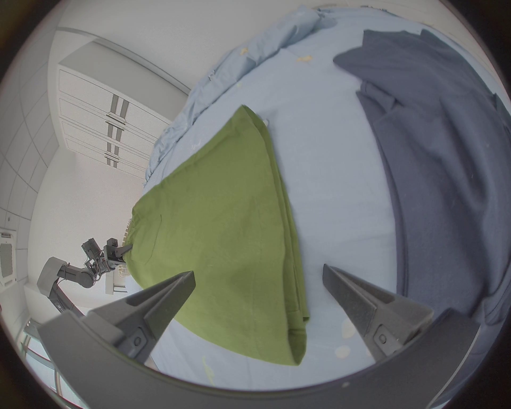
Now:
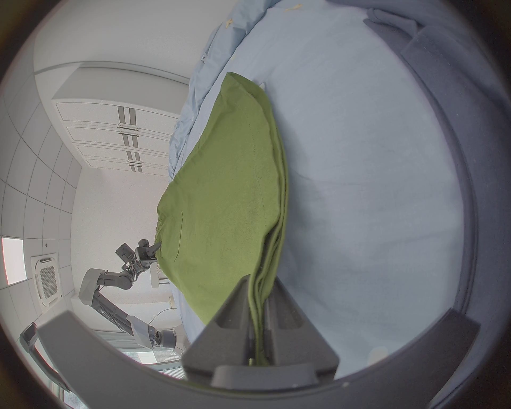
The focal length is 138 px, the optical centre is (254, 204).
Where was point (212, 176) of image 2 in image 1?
[207, 187]
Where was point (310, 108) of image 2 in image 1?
[301, 151]
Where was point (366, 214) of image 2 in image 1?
[331, 225]
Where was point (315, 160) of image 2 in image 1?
[300, 188]
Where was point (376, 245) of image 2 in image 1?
[337, 244]
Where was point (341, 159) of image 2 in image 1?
[317, 190]
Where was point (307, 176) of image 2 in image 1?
[293, 198]
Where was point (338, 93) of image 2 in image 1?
[322, 145]
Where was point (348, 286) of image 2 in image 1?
[319, 274]
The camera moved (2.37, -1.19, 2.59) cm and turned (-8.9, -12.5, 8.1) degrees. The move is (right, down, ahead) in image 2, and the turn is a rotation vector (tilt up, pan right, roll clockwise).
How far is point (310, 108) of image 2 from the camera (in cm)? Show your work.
Match in image 1: (301, 151)
Lens distortion: too large to triangulate
Depth: about 7.8 cm
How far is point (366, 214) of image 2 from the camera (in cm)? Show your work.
Match in image 1: (331, 225)
Lens distortion: too large to triangulate
Depth: about 5.2 cm
